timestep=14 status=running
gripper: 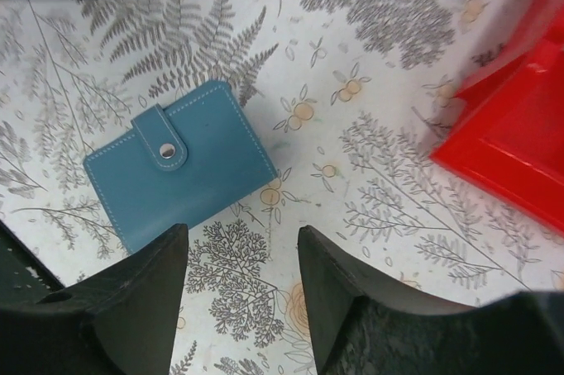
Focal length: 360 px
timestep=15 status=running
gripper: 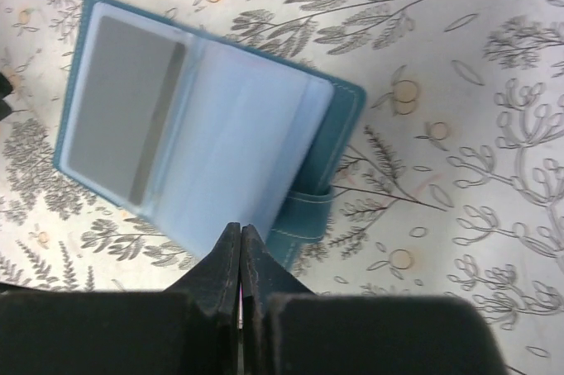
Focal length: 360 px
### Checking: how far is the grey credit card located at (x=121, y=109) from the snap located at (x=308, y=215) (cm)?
Just about 10.9 centimeters.

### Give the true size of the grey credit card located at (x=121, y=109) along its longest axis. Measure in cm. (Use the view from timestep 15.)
About 8.4 centimeters.

